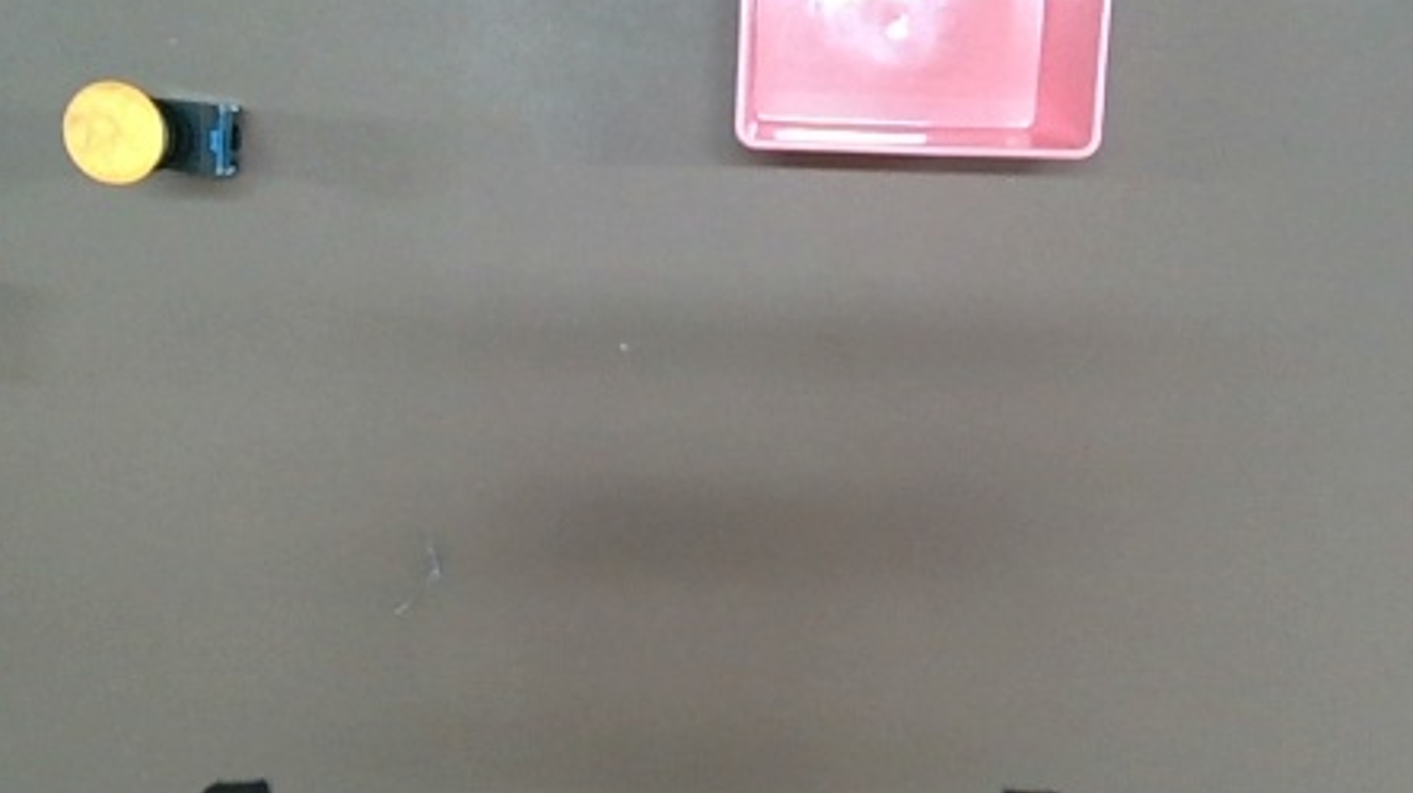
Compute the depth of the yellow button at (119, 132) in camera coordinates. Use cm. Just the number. 46.8
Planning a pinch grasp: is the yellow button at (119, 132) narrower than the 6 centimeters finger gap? Yes.
